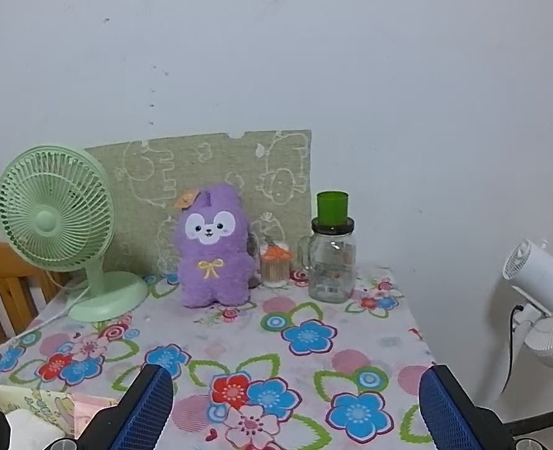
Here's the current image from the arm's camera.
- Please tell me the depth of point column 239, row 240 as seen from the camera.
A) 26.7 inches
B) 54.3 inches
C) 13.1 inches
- A) 26.7 inches
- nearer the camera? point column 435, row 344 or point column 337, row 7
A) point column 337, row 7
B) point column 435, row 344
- A) point column 337, row 7
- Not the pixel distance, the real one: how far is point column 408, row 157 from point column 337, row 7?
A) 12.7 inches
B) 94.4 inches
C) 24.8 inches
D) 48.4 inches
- A) 12.7 inches
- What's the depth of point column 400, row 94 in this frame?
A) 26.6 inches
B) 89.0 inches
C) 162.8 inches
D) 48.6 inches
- A) 26.6 inches
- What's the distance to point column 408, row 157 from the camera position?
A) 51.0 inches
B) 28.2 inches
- B) 28.2 inches
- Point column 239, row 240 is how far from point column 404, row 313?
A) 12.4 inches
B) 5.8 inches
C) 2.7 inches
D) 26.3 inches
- A) 12.4 inches
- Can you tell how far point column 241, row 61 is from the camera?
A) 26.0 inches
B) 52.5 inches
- A) 26.0 inches
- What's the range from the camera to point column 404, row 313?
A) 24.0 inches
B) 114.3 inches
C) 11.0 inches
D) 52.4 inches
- A) 24.0 inches
